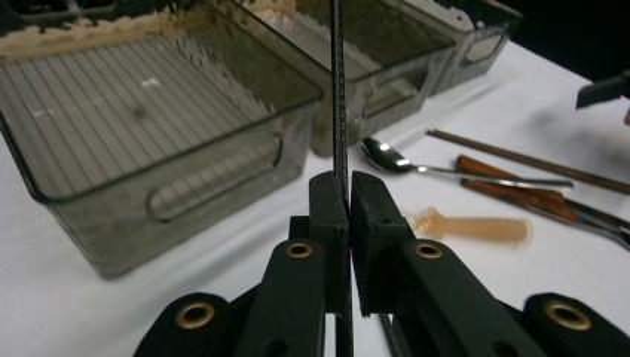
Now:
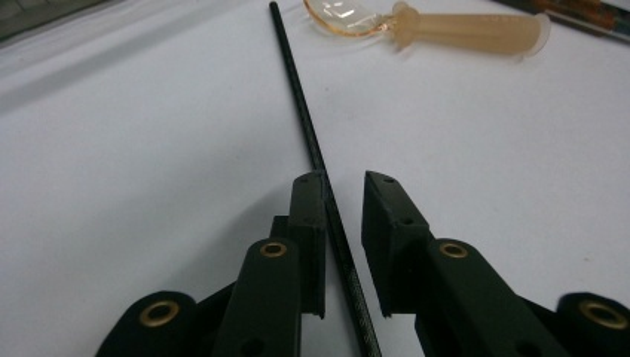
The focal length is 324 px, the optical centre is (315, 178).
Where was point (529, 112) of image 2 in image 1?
[528, 289]
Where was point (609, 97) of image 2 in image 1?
[583, 275]
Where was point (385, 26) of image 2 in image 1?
[422, 226]
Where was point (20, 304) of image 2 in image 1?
out of view
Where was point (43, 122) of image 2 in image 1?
hidden
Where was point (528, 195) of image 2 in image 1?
out of view
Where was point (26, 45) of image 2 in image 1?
[196, 244]
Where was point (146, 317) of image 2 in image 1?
on the gripper
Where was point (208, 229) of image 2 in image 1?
out of view
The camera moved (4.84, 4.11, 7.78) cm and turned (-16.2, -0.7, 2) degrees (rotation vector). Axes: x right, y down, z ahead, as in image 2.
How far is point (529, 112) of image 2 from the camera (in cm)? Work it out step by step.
In image 1: (528, 289)
Lens distortion: small
With the camera's turn undone = (528, 289) rotated by (16.2, 0.7, -2) degrees = (525, 187)
Shift in y = 187 - 112 = 75 px
Pixels from centre = 187 - 178 = 9 px
Depth = (focal length * move down - pixels from centre * move ahead) / shift = (324 * 4.11 - 9 * 7.78) / 75 = (1331.64 - 70.02) / 75 = 1261.62 / 75 = 16.8 cm
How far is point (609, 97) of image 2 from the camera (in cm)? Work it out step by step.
In image 1: (583, 275)
Lens distortion: small
With the camera's turn undone = (583, 275) rotated by (16.2, 0.7, -2) degrees = (581, 172)
Shift in y = 172 - 97 = 75 px
Pixels from centre = 172 - 178 = -6 px
Depth = (focal length * move down - pixels from centre * move ahead) / shift = (324 * 4.11 - (-6) * 7.78) / 75 = (1331.64 - (-46.68)) / 75 = 1378.32 / 75 = 18.4 cm
